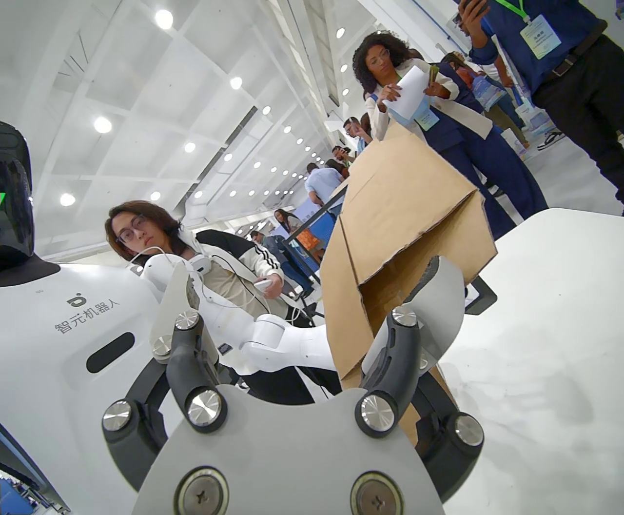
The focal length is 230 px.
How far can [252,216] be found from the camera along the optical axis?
629.1 cm

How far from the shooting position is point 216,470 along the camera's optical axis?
0.157 feet

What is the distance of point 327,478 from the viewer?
47 mm

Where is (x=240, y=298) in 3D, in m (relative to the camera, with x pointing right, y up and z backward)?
(-0.227, -0.181, -0.863)

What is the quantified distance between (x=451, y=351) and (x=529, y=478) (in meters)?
0.240

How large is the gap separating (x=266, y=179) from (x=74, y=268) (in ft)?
20.477

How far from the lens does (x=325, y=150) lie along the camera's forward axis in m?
6.416

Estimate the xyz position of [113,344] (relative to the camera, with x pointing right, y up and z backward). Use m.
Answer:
(-0.248, -0.127, -0.301)

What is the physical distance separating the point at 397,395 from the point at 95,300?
15.42 inches

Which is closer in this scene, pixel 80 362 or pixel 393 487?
pixel 393 487

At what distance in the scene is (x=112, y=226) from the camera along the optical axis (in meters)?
0.885

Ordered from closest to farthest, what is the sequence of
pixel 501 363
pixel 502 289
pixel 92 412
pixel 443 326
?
pixel 443 326, pixel 92 412, pixel 501 363, pixel 502 289

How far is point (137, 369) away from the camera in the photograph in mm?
318

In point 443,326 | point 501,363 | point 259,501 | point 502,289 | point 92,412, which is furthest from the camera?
point 502,289

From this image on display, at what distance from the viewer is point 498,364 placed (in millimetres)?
348

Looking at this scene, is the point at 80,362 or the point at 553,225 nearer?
the point at 80,362

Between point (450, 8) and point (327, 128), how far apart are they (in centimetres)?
382.7

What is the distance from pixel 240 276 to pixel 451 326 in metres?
0.874

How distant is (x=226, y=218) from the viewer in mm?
6121

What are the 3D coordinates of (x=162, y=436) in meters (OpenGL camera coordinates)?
(-0.041, -0.055, -0.066)

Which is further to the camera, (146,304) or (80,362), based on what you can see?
(146,304)

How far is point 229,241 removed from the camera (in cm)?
104.1

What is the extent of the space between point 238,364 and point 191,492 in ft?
2.691
